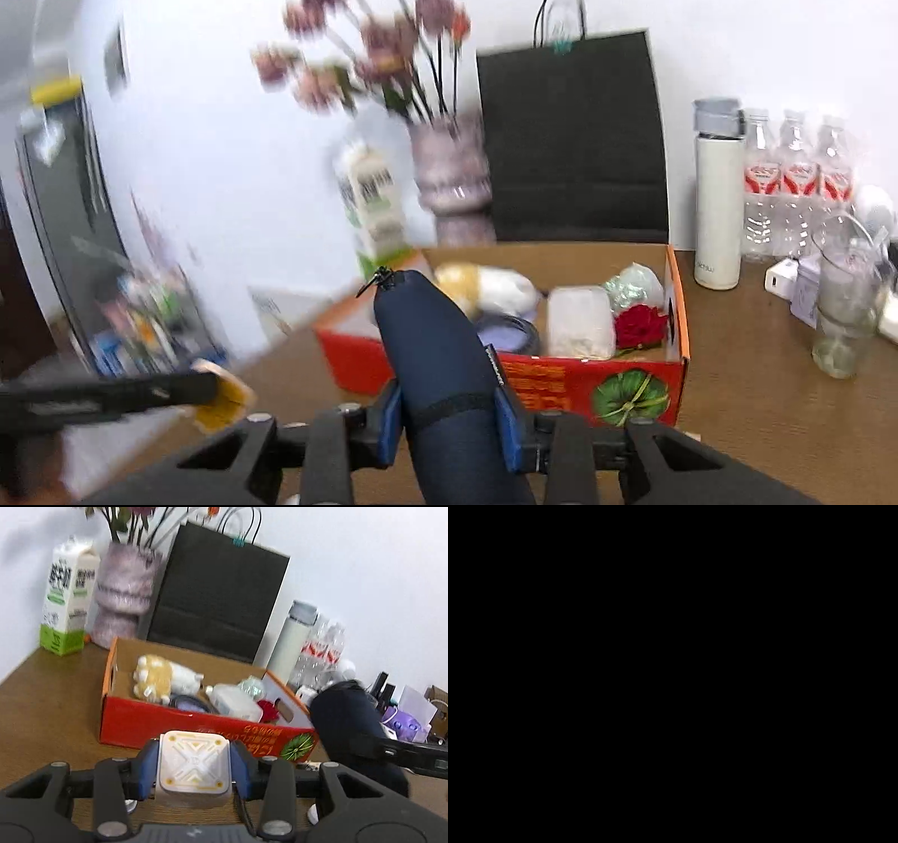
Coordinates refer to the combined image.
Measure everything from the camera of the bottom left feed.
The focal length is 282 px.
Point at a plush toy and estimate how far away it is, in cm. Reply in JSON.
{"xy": [161, 675], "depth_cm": 44.5}
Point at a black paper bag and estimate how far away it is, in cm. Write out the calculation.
Pixel: (220, 595)
Endpoints: (162, 578), (270, 615)
Apparent size = √((270 - 162)² + (615 - 578)²) = 114 px
Real size ≈ 25.7 cm
Distance = focal length · real size / apparent size = 282 · 25.7 / 114 = 63.6 cm
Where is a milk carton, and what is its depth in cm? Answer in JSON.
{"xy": [67, 602], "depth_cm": 46.9}
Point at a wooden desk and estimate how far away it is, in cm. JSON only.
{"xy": [22, 719], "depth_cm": 31.7}
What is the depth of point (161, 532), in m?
0.60
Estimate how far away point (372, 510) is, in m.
0.63
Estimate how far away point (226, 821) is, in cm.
27.8
